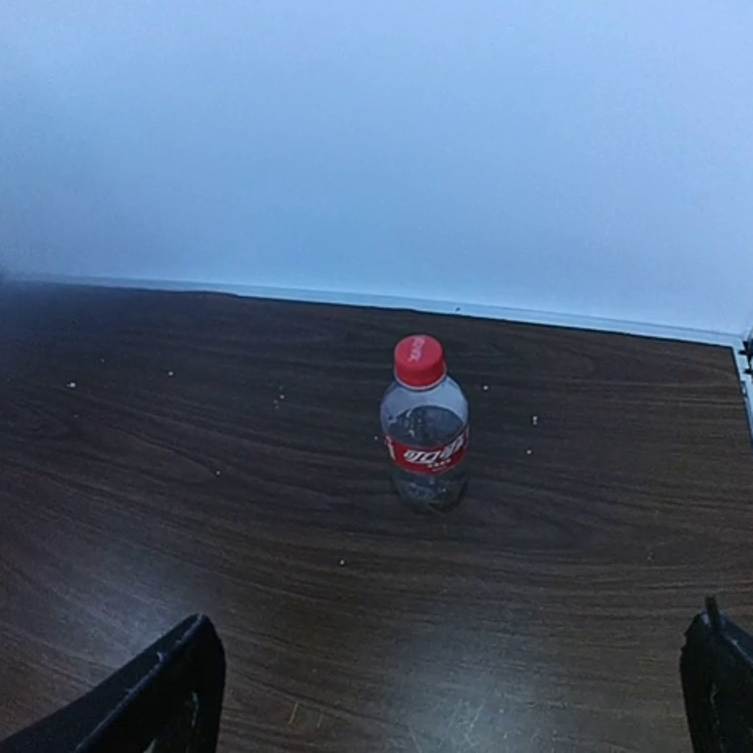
From the bottle near x=425, y=409, the jaws are off to the right as seen in the photo.
Horizontal side of the red cap near x=422, y=369 where the fingertips appear: right
